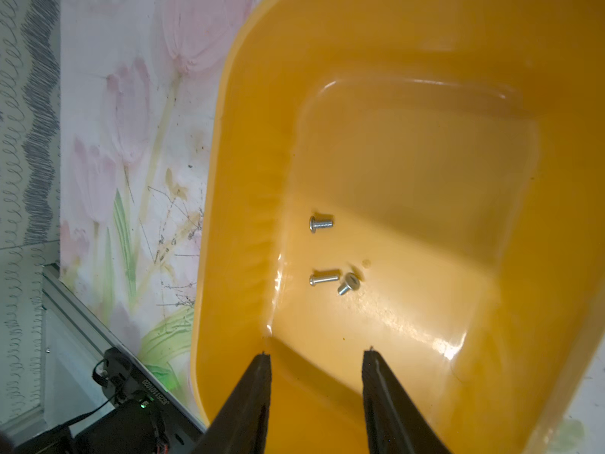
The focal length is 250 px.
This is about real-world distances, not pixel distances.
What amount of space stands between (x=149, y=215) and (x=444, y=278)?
29.2cm

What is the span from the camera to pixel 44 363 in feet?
1.589

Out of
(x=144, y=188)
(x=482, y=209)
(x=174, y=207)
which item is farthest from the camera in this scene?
(x=144, y=188)

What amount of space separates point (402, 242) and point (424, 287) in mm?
29

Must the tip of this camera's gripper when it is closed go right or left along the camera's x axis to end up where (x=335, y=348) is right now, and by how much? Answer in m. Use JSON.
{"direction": "right", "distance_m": 0.020}

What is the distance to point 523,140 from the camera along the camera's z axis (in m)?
0.123

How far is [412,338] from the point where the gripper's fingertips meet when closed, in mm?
95

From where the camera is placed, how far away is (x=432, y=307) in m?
0.154

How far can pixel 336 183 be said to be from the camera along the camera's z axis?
0.573ft

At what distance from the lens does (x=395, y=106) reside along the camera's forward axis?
0.495 ft

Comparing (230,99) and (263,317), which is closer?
(230,99)

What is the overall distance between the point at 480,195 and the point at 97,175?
41.0 cm

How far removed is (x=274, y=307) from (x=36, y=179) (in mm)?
429

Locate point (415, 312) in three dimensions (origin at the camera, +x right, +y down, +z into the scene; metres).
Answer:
(0.072, 0.051, 0.159)

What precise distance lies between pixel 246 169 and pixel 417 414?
146 millimetres

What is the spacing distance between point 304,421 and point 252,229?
0.122m

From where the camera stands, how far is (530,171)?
12.2cm

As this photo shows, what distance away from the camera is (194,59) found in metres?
0.230

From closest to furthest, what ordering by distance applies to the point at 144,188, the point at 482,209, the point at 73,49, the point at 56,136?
the point at 482,209 → the point at 144,188 → the point at 73,49 → the point at 56,136

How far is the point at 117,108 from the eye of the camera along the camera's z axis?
0.295 m

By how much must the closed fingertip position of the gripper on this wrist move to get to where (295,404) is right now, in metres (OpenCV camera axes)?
(-0.009, 0.061, 0.076)

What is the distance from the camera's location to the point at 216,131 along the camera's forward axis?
14.3 centimetres

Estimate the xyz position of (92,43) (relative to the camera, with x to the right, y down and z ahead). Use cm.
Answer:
(-24.5, -20.0, 30.5)

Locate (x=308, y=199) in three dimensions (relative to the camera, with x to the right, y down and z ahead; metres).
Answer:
(0.005, -0.019, 0.186)

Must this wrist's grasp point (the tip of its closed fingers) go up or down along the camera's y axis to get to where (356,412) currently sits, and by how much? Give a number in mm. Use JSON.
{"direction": "down", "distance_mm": 67}

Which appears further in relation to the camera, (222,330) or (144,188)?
(144,188)

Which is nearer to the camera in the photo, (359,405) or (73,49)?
(359,405)
